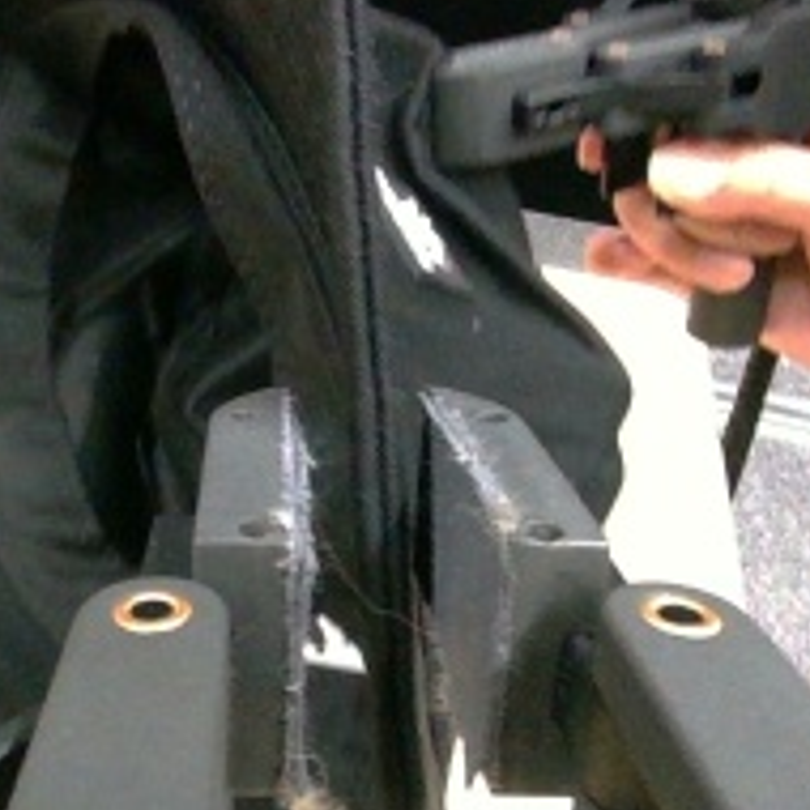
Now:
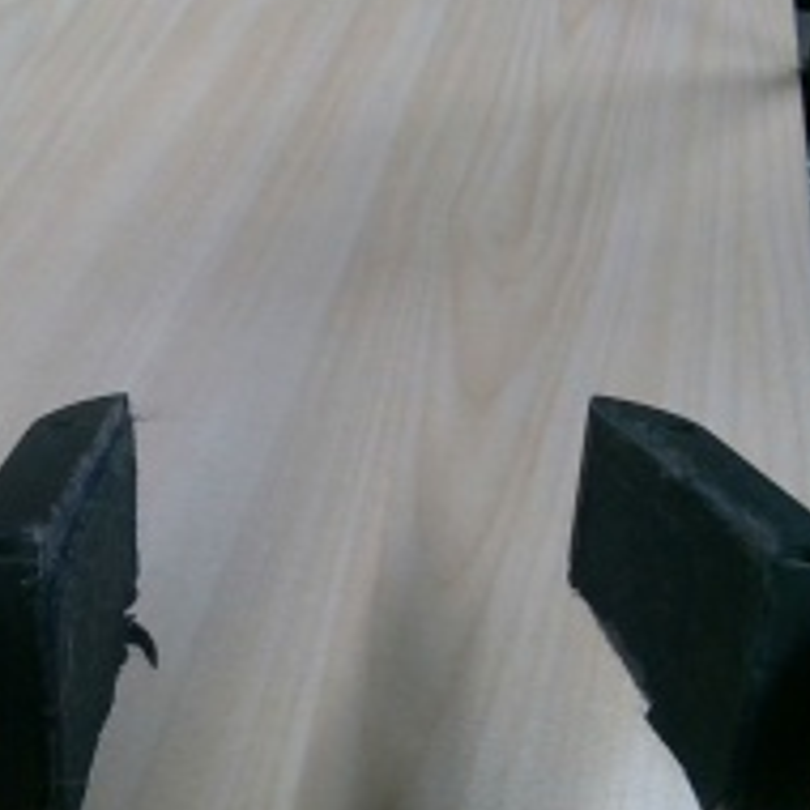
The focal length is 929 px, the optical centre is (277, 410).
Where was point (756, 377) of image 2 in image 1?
out of view
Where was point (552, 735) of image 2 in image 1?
out of view
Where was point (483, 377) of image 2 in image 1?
out of view
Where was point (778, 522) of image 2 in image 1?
on the gripper
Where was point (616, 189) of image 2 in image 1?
out of view
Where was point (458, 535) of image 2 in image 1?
out of view
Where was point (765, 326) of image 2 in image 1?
out of view
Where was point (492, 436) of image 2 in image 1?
out of view
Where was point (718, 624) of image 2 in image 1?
on the gripper
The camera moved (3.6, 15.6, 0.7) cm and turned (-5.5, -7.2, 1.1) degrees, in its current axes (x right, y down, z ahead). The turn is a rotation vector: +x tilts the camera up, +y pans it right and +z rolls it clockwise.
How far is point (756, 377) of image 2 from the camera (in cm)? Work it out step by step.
Same point in image 1: out of view, so can't triangulate
Depth by eye ~ 19.6 cm
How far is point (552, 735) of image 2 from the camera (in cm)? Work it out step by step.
Same point in image 1: out of view, so can't triangulate
Depth by eye ~ 14.9 cm
